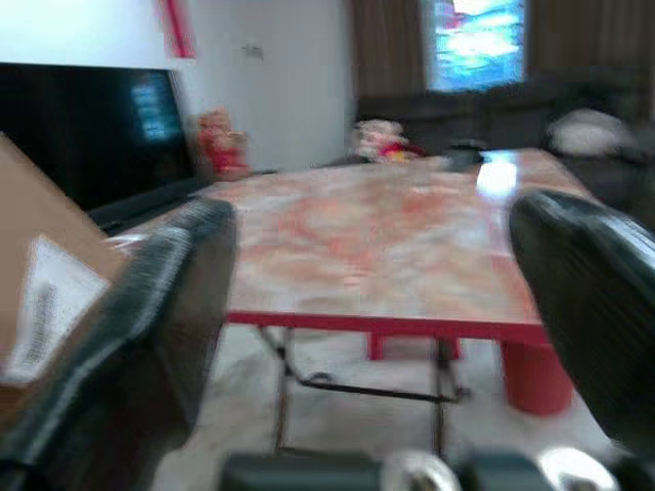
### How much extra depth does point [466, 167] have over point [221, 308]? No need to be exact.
818 millimeters

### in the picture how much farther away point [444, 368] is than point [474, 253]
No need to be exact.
397 millimeters

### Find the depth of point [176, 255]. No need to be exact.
67 millimeters

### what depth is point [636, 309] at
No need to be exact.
62 millimeters

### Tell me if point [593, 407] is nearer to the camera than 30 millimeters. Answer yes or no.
No

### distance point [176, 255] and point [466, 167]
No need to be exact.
913 millimeters

